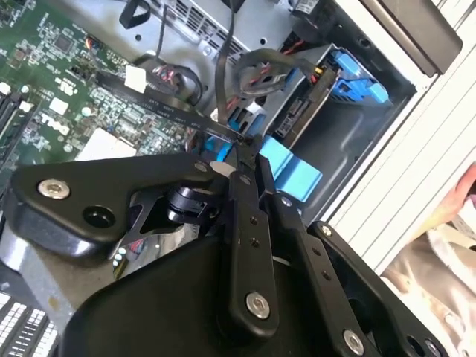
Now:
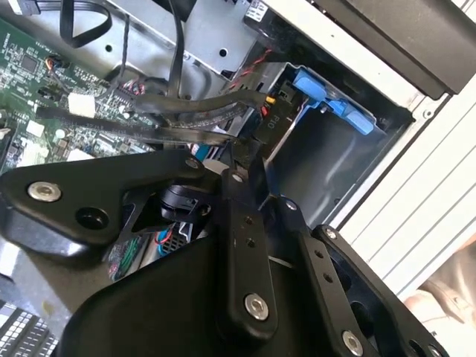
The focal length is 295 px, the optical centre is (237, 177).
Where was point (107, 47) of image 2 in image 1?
[137, 36]
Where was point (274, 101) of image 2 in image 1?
[321, 72]
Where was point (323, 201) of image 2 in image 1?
[342, 161]
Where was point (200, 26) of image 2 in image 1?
[247, 18]
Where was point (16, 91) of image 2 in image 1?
[45, 68]
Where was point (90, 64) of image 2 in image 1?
[120, 50]
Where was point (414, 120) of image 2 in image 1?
[416, 92]
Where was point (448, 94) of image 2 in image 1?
[437, 74]
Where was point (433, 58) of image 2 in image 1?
[430, 47]
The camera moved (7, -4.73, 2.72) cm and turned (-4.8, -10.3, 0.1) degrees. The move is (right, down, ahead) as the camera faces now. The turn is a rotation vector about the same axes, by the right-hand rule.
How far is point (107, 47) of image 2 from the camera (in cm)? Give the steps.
Match in image 1: (137, 36)
Lens distortion: small
Without the rotation = (137, 36) rotated by (4.8, 10.3, -0.1) degrees = (190, 12)
Parallax in x = 190 - 107 = 83 px
Pixels from centre = 190 - 237 = -47 px
Depth = (focal length * move right - pixels from centre * move ahead) / parallax = (295 * 7 - (-47) * 2.72) / 83 = (2065 - (-127.84)) / 83 = 2192.84 / 83 = 26.4 cm
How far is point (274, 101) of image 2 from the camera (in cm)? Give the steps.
Match in image 1: (321, 72)
Lens distortion: small
Without the rotation = (321, 72) rotated by (4.8, 10.3, -0.1) degrees = (386, 34)
Parallax in x = 386 - 274 = 112 px
Pixels from centre = 386 - 237 = 149 px
Depth = (focal length * move right - pixels from centre * move ahead) / parallax = (295 * 7 - 149 * 2.72) / 112 = (2065 - 405.28) / 112 = 1659.72 / 112 = 14.8 cm
